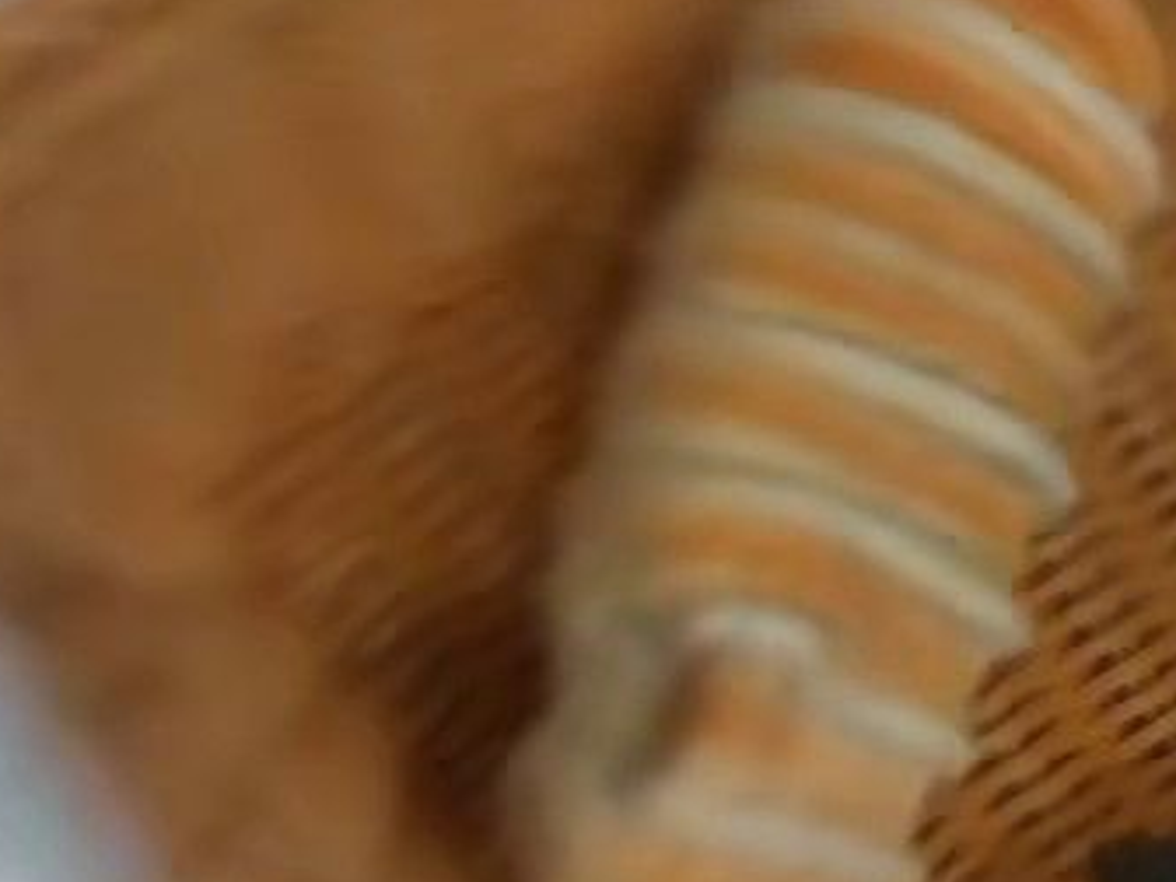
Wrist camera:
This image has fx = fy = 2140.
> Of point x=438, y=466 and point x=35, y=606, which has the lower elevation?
point x=438, y=466
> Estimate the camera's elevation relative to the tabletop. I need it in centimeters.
31.2
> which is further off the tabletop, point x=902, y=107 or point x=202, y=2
point x=202, y=2
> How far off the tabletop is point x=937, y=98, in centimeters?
6.3
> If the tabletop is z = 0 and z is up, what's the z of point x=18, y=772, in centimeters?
0.0
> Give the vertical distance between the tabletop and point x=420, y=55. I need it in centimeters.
5.5
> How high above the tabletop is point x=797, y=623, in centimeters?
6.4
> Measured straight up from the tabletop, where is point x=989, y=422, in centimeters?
6.2
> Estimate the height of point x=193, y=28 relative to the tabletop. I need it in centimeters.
8.3
